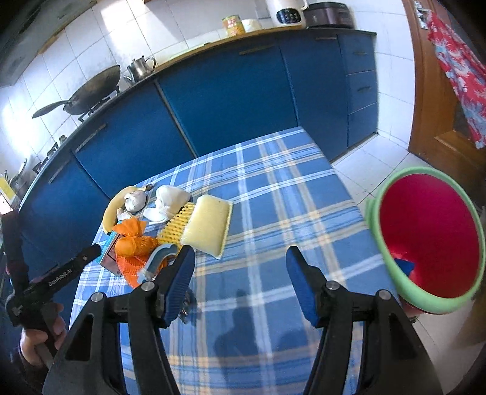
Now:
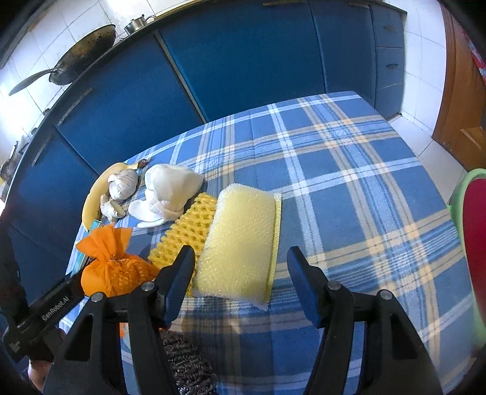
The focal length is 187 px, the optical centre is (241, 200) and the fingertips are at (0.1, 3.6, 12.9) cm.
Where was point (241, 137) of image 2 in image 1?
[215, 168]
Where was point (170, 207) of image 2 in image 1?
[170, 210]
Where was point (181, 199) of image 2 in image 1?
[177, 206]
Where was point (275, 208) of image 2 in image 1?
[228, 209]
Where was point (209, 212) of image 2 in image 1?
[191, 212]
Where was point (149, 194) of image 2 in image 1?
[158, 203]
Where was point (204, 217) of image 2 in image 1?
[189, 215]
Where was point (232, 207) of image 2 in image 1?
[202, 208]
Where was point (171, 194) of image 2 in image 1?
[171, 202]
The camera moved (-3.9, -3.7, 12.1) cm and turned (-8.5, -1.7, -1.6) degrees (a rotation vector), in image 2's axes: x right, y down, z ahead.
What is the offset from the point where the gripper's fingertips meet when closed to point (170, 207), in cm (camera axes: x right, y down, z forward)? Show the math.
Same point in image 1: (170, 210)
Lens distortion: small
Corrected for the turn = (170, 210) rotated by (8.5, 1.7, 1.6) degrees = (176, 180)
Disparity in y = 180 - 207 = -27 px
Pixels from centre = 180 - 200 = -20 px
Depth = (focal length * move down - pixels from centre * move ahead) / disparity = (187 * (-3.7) - (-20) * 12.1) / (-27) = (-691.9 - (-242)) / (-27) = -449.9 / (-27) = 16.7 cm
Right of the camera: about -6.7 cm
Down from the camera: about 0.6 cm
Offset = (right, down, depth) - fingertips = (-6.7, 0.6, 16.7) - (0.1, 3.6, 12.9) = (-6.8, -3.0, 3.8) cm
Would closing now pinch that exact spot? no
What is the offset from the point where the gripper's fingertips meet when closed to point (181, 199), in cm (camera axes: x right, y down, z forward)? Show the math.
Same point in image 1: (177, 206)
Lens distortion: too large to triangulate
Depth: about 17.1 cm
Right of the camera: about -5.7 cm
Down from the camera: about -0.1 cm
Offset = (right, down, depth) - fingertips = (-5.7, -0.1, 17.1) - (0.1, 3.6, 12.9) = (-5.8, -3.7, 4.2) cm
Would closing now pinch that exact spot? no
